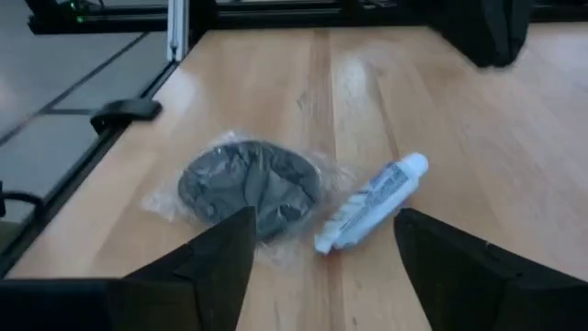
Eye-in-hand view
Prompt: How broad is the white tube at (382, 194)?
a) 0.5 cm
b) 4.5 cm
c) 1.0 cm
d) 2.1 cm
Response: d

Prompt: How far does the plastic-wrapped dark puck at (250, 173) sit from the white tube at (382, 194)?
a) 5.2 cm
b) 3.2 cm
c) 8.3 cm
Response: c

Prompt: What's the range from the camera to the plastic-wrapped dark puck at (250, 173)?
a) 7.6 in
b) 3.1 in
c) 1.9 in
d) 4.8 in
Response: a

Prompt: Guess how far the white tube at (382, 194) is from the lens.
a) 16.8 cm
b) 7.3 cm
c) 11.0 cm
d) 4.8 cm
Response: a

